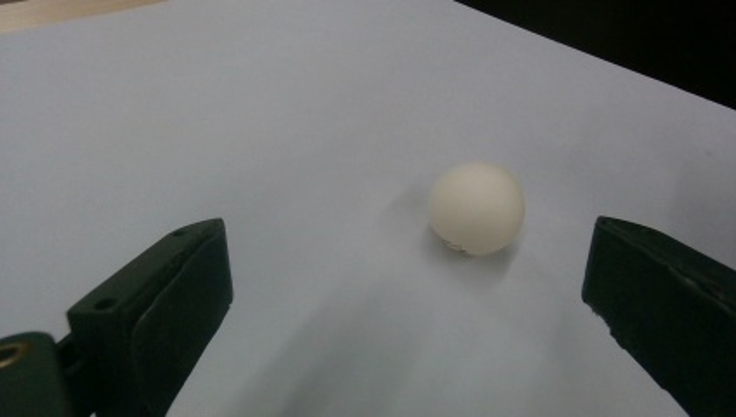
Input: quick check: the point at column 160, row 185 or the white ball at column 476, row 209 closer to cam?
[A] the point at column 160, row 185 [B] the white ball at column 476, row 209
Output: [B]
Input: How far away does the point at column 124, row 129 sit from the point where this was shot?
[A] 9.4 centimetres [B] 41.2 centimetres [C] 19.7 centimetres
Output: [C]
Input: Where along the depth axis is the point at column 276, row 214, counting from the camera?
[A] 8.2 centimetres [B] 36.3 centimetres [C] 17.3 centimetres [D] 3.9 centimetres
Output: [C]
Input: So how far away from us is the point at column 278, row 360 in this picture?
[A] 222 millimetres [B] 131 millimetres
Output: [B]
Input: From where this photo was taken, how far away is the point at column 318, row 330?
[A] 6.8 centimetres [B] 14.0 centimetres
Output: [B]
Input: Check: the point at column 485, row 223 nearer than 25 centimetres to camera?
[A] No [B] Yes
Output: [B]
